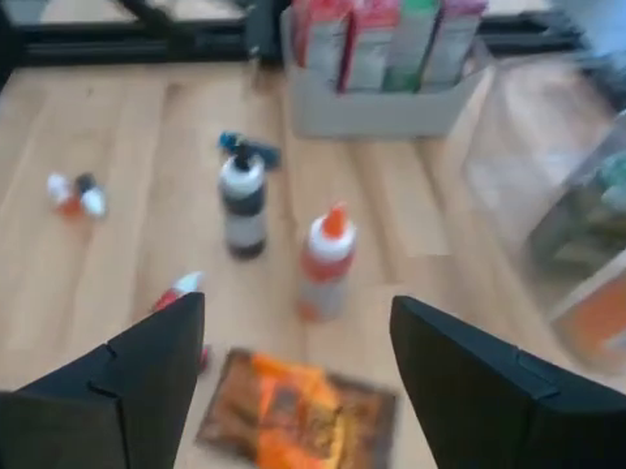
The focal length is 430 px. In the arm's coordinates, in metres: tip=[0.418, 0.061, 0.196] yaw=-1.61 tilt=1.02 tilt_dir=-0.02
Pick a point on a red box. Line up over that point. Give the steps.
Red box: at (367, 38)
Spot straight below the gripper: (288, 457)
Gap right in the picture ≈ 0.078 m
Gap up in the picture ≈ 0.333 m
Picture right, in the arm's axes = (cos(yaw), sin(yaw)) = (cos(-1.61), sin(-1.61)) = (-0.039, -0.999)
Picture up, in the arm's axes = (-sin(yaw), cos(yaw)) = (0.999, -0.039)
Move = gap right × picture right + gap up × picture up = 0.078 × (-0.039, -0.999) + 0.333 × (0.999, -0.039) = (0.330, -0.091) m
Target = tip + move = (0.418, 0.061) + (0.330, -0.091) = (0.748, -0.030) m
Distance to move = √(0.330² + (-0.091)²) = 0.342 m
Lined up already (within 0.02 m)? 0.342 ≥ 0.02, so no
